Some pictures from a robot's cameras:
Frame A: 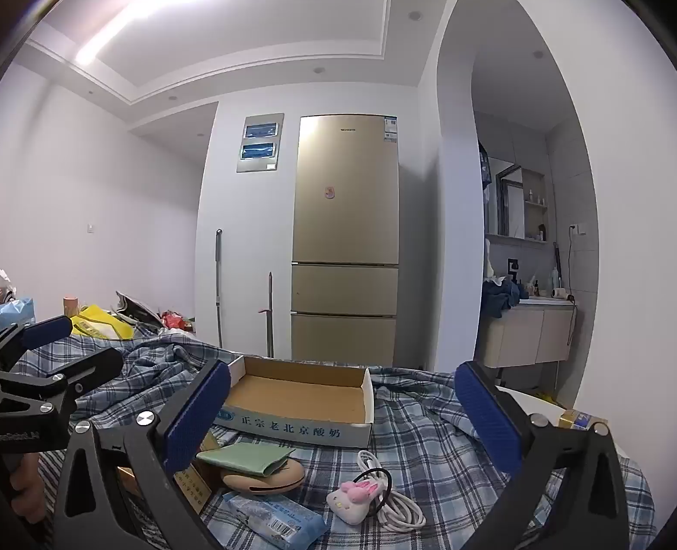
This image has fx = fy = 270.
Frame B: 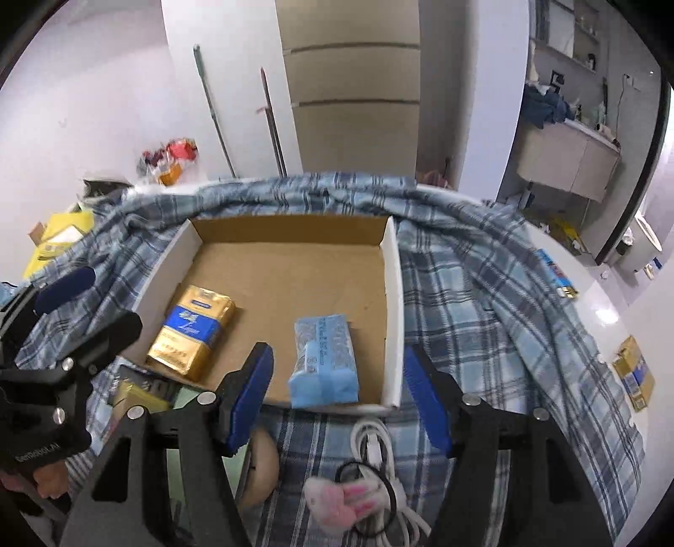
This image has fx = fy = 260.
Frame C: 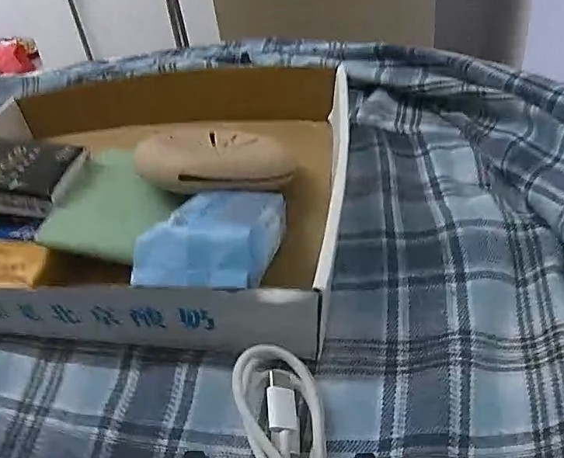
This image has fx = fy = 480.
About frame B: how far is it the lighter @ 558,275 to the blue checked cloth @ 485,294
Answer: 0.13 m.
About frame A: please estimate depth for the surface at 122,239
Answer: 2.17 m.
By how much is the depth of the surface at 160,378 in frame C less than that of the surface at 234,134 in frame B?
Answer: 1.27 m.
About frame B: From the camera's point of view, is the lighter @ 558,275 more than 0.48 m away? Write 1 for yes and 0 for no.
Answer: 0
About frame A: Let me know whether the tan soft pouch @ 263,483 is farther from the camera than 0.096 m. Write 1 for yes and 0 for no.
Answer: 1
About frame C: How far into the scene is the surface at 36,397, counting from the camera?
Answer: 0.17 m.
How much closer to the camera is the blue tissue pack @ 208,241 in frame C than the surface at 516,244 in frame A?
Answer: 1.50 m.
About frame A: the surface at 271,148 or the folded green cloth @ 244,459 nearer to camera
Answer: The folded green cloth @ 244,459.
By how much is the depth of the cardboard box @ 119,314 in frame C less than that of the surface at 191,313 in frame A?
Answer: 2.97 m.
